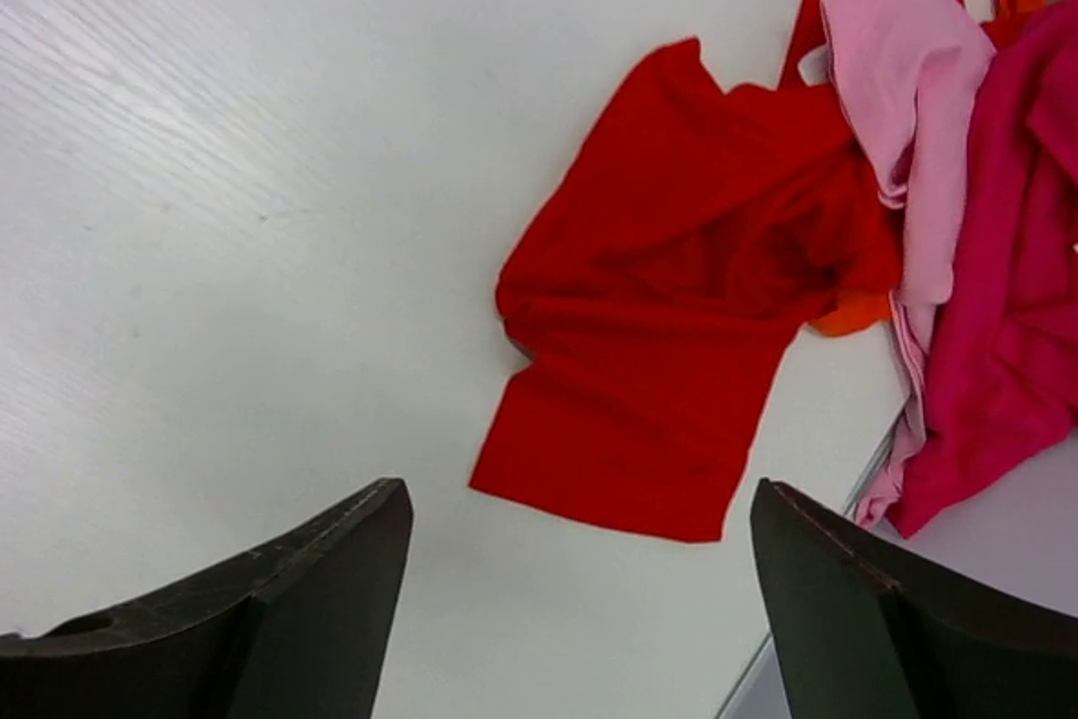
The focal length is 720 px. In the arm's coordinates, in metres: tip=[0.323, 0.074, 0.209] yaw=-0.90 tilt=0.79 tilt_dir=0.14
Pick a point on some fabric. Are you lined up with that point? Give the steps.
Fabric: at (1046, 348)
Spot straight below the gripper: (380, 367)
Gap right in the picture ≈ 0.394 m
Gap up in the picture ≈ -0.010 m (measured parallel to the ground, though from here the point appears above the landing spot)
Picture right, in the arm's axes = (cos(yaw), sin(yaw)) = (cos(-0.90), sin(-0.90)) = (0.622, -0.783)
Picture up, in the arm's axes = (-sin(yaw), cos(yaw)) = (0.783, 0.622)
Move = gap right × picture right + gap up × picture up = 0.394 × (0.622, -0.783) + (-0.010) × (0.783, 0.622) = (0.237, -0.315) m
Goal = tip + move = (0.323, 0.074) + (0.237, -0.315) = (0.560, -0.241) m
Length of the move = √(0.237² + (-0.315)²) = 0.394 m
Lined up (within 0.02 m)? 0.394 ≥ 0.02, so no
